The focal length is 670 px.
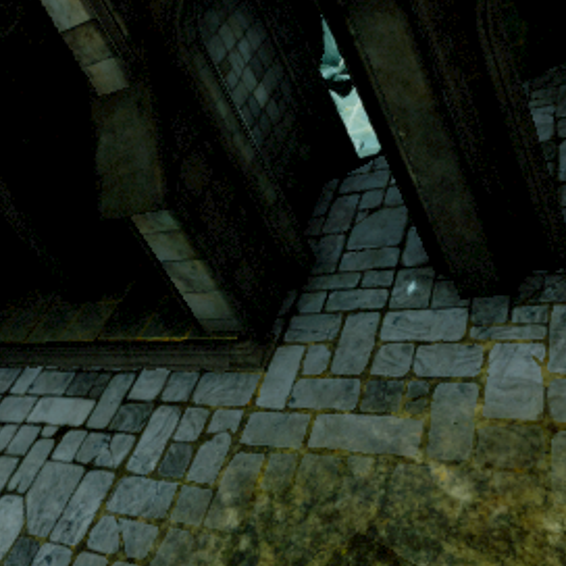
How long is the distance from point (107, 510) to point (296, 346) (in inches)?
110

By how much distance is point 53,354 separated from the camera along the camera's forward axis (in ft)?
32.8

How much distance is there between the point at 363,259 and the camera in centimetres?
892

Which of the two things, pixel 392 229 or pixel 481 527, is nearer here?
pixel 481 527

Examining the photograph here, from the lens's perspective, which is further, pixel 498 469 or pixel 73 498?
pixel 73 498

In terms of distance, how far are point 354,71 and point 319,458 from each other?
3809mm

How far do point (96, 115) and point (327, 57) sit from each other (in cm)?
1379

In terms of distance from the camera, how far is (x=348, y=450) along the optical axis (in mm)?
6909

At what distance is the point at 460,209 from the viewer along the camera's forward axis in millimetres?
6895

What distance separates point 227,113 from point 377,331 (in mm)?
3021

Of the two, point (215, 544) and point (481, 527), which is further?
point (215, 544)

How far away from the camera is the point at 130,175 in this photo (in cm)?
695

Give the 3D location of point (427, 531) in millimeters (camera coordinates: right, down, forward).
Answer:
(1111, 1957, 6068)

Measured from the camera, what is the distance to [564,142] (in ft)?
29.6

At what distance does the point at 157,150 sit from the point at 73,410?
4107 mm

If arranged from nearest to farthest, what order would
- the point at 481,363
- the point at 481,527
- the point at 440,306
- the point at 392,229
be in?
1. the point at 481,527
2. the point at 481,363
3. the point at 440,306
4. the point at 392,229

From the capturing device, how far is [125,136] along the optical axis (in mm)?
6908

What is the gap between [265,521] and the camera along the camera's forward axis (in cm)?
670

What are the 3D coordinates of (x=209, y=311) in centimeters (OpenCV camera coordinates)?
(-95, 31, 831)

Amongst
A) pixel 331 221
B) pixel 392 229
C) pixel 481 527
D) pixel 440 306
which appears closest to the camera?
pixel 481 527

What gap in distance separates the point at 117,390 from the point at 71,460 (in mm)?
1062

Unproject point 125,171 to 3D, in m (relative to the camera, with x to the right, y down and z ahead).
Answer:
(-1.72, -1.22, 6.97)

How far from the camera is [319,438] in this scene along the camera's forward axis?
7.15m
